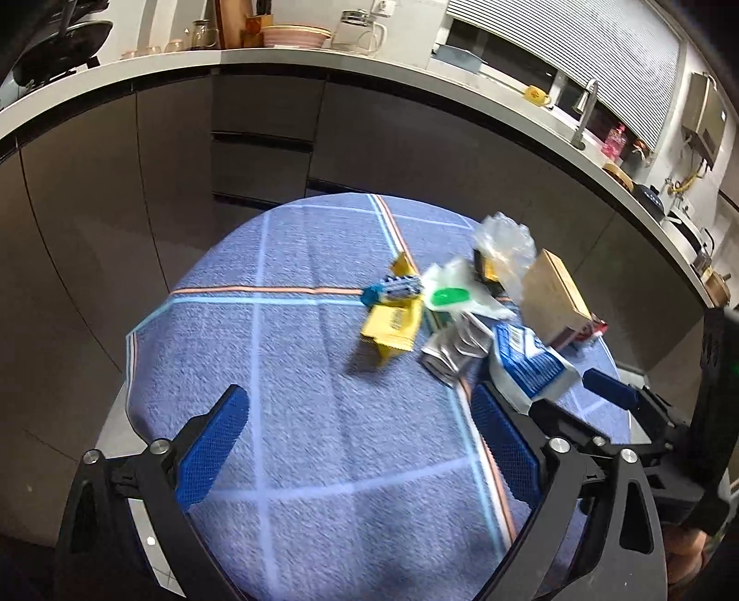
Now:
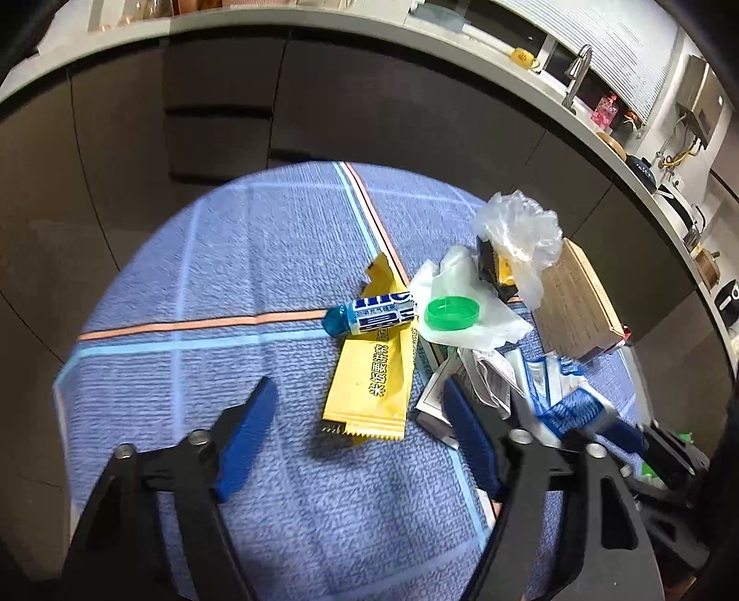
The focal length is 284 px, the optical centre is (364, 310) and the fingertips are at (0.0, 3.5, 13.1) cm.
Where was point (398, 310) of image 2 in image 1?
[411, 285]
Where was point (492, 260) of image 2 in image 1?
[480, 263]
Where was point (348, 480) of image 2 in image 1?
[372, 392]
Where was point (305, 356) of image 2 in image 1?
[347, 314]
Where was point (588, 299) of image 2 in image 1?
[557, 290]
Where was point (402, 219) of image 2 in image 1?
[418, 237]
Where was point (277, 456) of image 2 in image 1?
[325, 371]
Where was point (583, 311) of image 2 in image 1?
[554, 298]
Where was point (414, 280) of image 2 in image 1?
[424, 276]
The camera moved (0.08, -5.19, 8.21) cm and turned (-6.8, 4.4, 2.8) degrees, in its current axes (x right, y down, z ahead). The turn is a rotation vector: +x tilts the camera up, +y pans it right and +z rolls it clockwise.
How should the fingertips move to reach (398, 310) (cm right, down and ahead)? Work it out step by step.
In image 1: (411, 285)
Lens distortion: small
Corrected for the turn = (411, 285) rotated by (6.8, -4.4, -2.8) degrees = (387, 249)
Parallax in y = 249 - 310 = -61 px
Pixels from centre = 249 - 310 = -61 px
Depth = (focal length * move down - pixels from centre * move ahead) / parallax = (284 * (-5.19) - (-61) * 8.21) / (-61) = (-1473.96 - (-500.81)) / (-61) = -973.15 / (-61) = 16.0 cm
Right of the camera = (x - centre x) * depth / focal length = (398 - 364) * 16.0 / 284 = 1.9 cm
Down from the camera = (y - centre y) * depth / focal length = (310 - 310) * 16.0 / 284 = 0.0 cm
From the fingertips = (right, down, depth) - fingertips = (1.9, 0.0, 16.0) - (0.0, 3.5, 13.1) = (1.9, -3.5, 2.9) cm
Between the fingers? no
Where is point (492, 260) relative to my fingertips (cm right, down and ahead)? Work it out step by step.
In image 1: (480, 263)
Lens distortion: small
Corrected for the turn = (480, 263) rotated by (6.8, -4.4, -2.8) degrees = (455, 224)
Parallax in x = 455 - 492 = -37 px
Pixels from centre = 455 - 364 = 91 px
Depth = (focal length * move right - pixels from centre * move ahead) / parallax = (284 * 0.08 - 91 * 8.21) / (-37) = (22.72 - 747.11) / (-37) = -724.39 / (-37) = 19.6 cm
Right of the camera ~ 9.6 cm
Down from the camera ~ -3.8 cm
From the fingertips = (right, down, depth) - fingertips = (9.6, -3.8, 19.6) - (0.0, 3.5, 13.1) = (9.6, -7.3, 6.5) cm
Between the fingers? no
